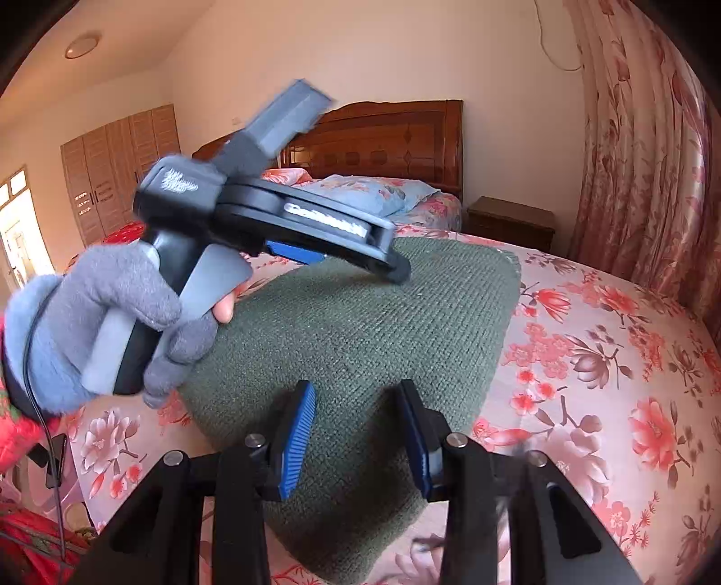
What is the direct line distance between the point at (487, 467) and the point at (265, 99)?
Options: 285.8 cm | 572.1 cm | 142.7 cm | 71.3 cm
285.8 cm
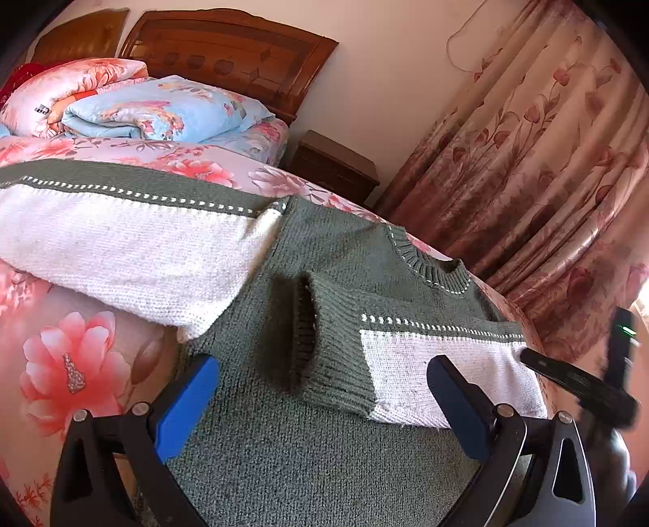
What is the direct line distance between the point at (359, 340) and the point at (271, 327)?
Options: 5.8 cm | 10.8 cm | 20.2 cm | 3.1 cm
5.8 cm
